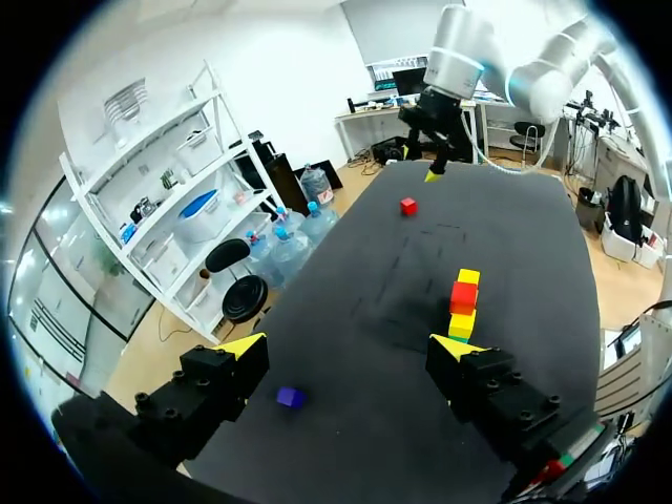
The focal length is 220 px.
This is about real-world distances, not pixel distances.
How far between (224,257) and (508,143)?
3323mm

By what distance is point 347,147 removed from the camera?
9.185 ft

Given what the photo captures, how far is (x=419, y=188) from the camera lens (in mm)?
631

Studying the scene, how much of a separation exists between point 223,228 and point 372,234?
3.838 feet

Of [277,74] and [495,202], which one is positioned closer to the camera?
[495,202]

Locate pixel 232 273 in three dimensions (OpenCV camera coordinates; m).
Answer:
(-0.705, 0.103, 1.242)

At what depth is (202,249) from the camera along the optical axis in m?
1.212

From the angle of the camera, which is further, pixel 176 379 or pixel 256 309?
pixel 256 309

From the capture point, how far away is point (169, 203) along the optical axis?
3.179 feet

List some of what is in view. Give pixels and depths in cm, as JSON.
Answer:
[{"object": "purple cube", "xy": [291, 397], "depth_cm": 28.6}]

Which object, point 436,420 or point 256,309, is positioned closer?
point 436,420

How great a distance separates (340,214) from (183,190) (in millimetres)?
1364

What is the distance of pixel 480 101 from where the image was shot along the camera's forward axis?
1580 mm

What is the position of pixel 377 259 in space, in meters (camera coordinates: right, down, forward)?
(0.068, 0.006, 0.477)

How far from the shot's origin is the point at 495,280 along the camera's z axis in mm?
345

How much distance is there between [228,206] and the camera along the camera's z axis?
1.558 m

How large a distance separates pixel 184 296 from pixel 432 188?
1729mm

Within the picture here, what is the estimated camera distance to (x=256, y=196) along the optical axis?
1.489 m
